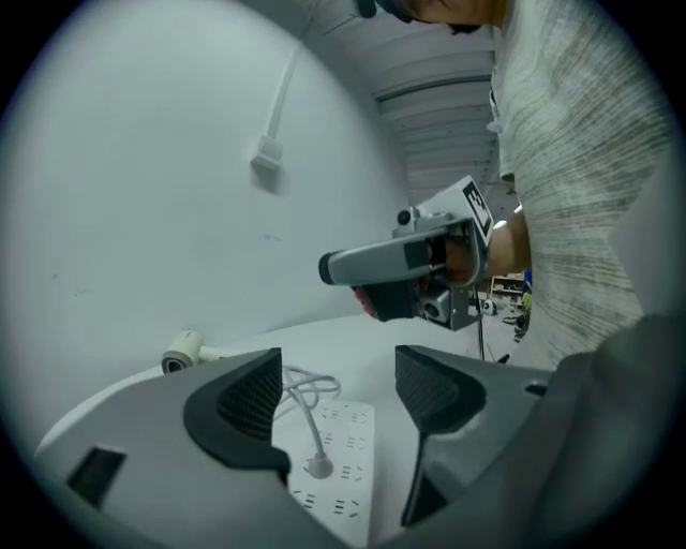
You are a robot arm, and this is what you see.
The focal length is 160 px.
What's farther from the viewpoint: the spot at pixel (383,262) or the spot at pixel (203,189)?
a: the spot at pixel (203,189)
b: the spot at pixel (383,262)

a: the spot at pixel (203,189)

Is the distance from the camera to the spot at pixel (404,169) greater than the distance to the spot at pixel (258,172)?
a: Yes
b: No

a: Yes

how far away is the spot at pixel (245,163) from the spot at pixel (203,189)
a: 25.7 cm
b: 15.1 cm

b: 15.1 cm

Estimate the distance between the camera and the spot at pixel (245,163).
a: 71.5 cm
b: 20.2 cm
c: 38.0 cm
d: 10.8 cm

c: 38.0 cm

In three-dimensional space, how far apart are the spot at pixel (226,310) and the spot at pixel (404,169)?
a: 159.0 cm
b: 225.9 cm
c: 321.0 cm
d: 111.9 cm

b: 225.9 cm

depth from camera for the spot at pixel (226,310)
a: 64.3 cm
b: 38.4 cm
c: 181.0 cm
d: 107.9 cm

b: 38.4 cm

